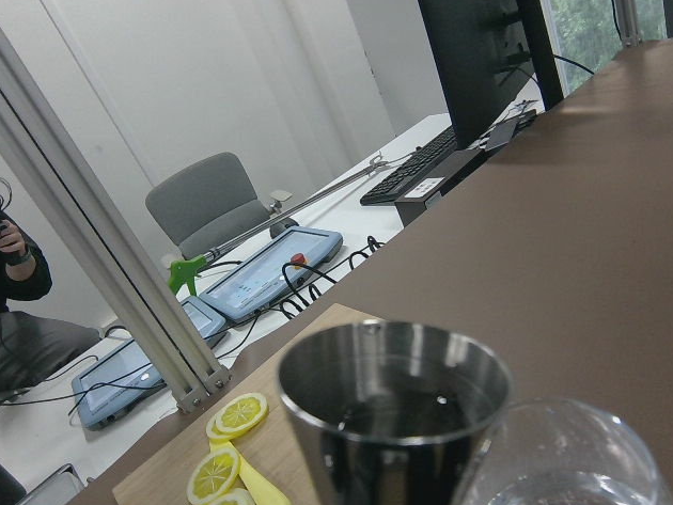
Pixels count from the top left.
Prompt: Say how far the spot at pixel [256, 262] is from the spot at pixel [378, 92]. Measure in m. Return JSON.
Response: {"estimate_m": 1.433}

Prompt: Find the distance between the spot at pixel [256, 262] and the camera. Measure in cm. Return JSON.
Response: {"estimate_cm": 116.4}

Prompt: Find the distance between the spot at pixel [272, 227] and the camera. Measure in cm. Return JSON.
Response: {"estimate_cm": 132.7}

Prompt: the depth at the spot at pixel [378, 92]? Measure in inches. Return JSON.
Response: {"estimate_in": 91.0}

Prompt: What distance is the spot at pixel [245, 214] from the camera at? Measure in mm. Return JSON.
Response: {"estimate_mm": 2189}

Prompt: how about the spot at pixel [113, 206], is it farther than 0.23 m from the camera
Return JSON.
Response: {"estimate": true}

